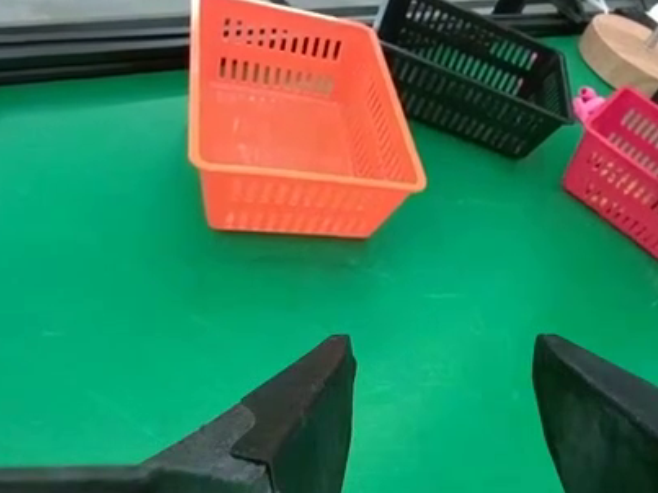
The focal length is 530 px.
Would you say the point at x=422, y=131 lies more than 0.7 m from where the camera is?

no

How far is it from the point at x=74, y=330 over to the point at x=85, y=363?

0.017 m

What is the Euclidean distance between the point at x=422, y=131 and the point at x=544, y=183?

0.107 m

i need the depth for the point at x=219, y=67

0.359 m

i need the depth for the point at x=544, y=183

0.407 m

